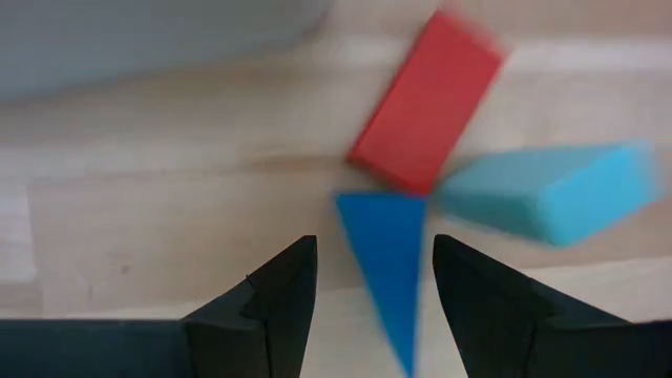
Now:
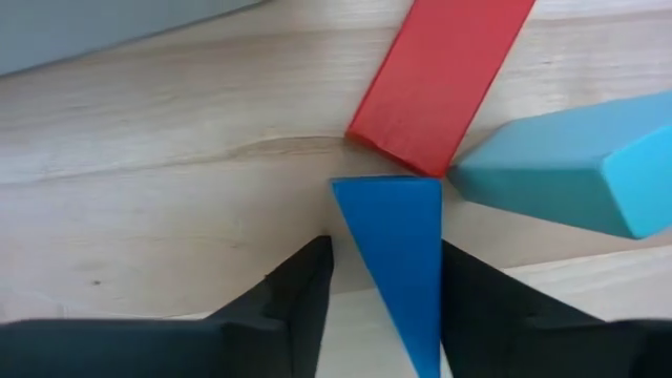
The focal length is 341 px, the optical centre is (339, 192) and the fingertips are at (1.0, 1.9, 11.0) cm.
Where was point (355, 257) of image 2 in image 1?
[349, 259]
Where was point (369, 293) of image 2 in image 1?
[359, 291]
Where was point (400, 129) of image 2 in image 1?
[393, 153]
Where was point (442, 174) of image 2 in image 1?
[427, 192]
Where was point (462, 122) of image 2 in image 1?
[445, 151]
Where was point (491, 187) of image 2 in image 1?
[465, 204]
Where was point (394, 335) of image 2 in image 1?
[381, 329]
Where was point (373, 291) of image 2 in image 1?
[363, 289]
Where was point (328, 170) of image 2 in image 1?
[330, 183]
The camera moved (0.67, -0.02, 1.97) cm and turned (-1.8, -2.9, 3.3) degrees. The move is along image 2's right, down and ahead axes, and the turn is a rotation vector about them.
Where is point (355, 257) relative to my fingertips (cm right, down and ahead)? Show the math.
In image 1: (349, 259)
Lens distortion: small
With the camera's turn undone = (349, 259) rotated by (1.8, 2.9, -3.3) degrees = (370, 247)
Disparity in x = 370 - 355 = 15 px
Pixels from centre = 370 - 339 = 31 px
Depth = (focal length * move right - pixels from centre * move ahead) / disparity = (341 * 0.67 - 31 * 1.97) / 15 = (228.47 - 61.07) / 15 = 167.4 / 15 = 11.2 cm
Right of the camera = (x - centre x) * depth / focal length = (355 - 339) * 11.2 / 341 = 0.5 cm
Down from the camera = (y - centre y) * depth / focal length = (257 - 192) * 11.2 / 341 = 2.1 cm
From the fingertips = (right, down, depth) - fingertips = (0.5, 2.1, 11.2) - (1.0, 1.9, 11.0) = (-0.5, 0.2, 0.2) cm
Would the fingertips close on that exact spot? yes
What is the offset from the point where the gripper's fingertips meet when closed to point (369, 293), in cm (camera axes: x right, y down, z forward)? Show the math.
In image 1: (359, 291)
Lens distortion: small
With the camera's turn undone = (359, 291) rotated by (1.8, 2.9, -3.3) degrees = (381, 278)
Disparity in y = 278 - 293 = -15 px
Pixels from centre = 278 - 192 = 86 px
Depth = (focal length * move down - pixels from centre * move ahead) / disparity = (341 * (-0.02) - 86 * 1.97) / (-15) = (-6.82 - 169.42) / (-15) = -176.24 / (-15) = 11.7 cm
Right of the camera = (x - centre x) * depth / focal length = (369 - 339) * 11.7 / 341 = 1.0 cm
Down from the camera = (y - centre y) * depth / focal length = (293 - 192) * 11.7 / 341 = 3.5 cm
From the fingertips = (right, down, depth) - fingertips = (1.0, 3.5, 11.7) - (1.0, 1.9, 11.0) = (0.0, 1.6, 0.7) cm
Would the fingertips close on that exact spot? maybe
